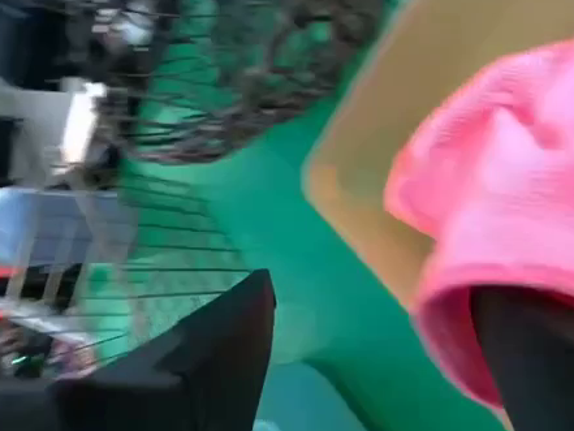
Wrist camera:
[request] What's the depth of the spot at (155, 409) in this frame?
Options: 2.7 centimetres | 4.8 centimetres | 8.7 centimetres
[reply] 4.8 centimetres
[request] Nearer to camera: the spot at (289, 176), or the spot at (73, 13)?
Options: the spot at (73, 13) | the spot at (289, 176)
[reply] the spot at (289, 176)
[request] If you measured from the camera, how much farther would the spot at (206, 128) be than the spot at (228, 311)?
Options: 12.0 centimetres | 22.0 centimetres | 6.5 centimetres | 3.6 centimetres
[reply] 22.0 centimetres
[request] camera to the spot at (357, 39) distance pls
Options: 25.6 centimetres | 38.8 centimetres | 58.8 centimetres
[reply] 25.6 centimetres
[request] What is the depth value of the spot at (410, 125)?
Options: 25.4 centimetres | 38.7 centimetres
[reply] 25.4 centimetres
[request] Tell me how far it is between the spot at (206, 128) and the spot at (357, 39).
Options: 18.5 centimetres | 11.7 centimetres
[reply] 11.7 centimetres
[request] Work out how far the spot at (289, 176) is from the spot at (73, 13).
Options: 109.8 centimetres | 28.0 centimetres | 44.1 centimetres | 69.6 centimetres
[reply] 28.0 centimetres
